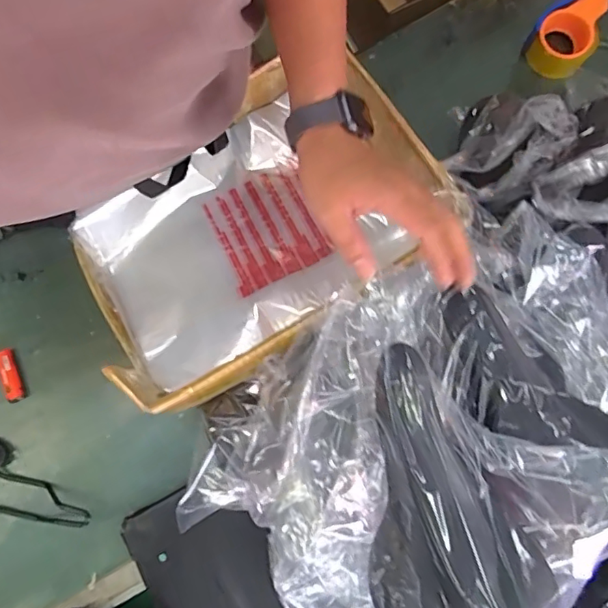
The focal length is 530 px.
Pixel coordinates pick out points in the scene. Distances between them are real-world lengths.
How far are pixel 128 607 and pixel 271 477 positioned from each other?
0.824ft

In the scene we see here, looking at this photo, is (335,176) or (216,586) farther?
(216,586)

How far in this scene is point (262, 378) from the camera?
1.999 ft

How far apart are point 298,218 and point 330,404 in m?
0.284

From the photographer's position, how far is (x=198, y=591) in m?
0.701

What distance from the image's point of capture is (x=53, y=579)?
720 millimetres

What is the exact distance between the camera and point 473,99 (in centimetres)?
82.2

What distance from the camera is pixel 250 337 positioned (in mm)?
682

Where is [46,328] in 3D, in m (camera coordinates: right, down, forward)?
(-0.374, 0.035, 0.767)

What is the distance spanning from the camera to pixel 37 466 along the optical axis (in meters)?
0.756

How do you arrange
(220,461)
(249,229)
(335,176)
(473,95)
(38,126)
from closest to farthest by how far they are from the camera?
(38,126)
(335,176)
(220,461)
(249,229)
(473,95)

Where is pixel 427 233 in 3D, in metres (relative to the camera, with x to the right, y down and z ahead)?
(0.095, -0.055, 0.408)

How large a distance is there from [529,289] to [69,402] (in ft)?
2.037

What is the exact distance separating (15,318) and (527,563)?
0.702m

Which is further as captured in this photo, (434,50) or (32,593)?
(434,50)

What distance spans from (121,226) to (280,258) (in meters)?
0.218

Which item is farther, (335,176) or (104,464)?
(104,464)

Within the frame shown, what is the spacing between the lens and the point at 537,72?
798mm

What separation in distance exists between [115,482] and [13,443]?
0.508ft

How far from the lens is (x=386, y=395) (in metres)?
0.466

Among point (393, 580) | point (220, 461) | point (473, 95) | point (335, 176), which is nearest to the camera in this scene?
point (335, 176)

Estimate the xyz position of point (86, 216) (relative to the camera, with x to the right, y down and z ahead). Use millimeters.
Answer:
(-285, -116, 681)

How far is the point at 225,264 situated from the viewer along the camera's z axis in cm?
71.9
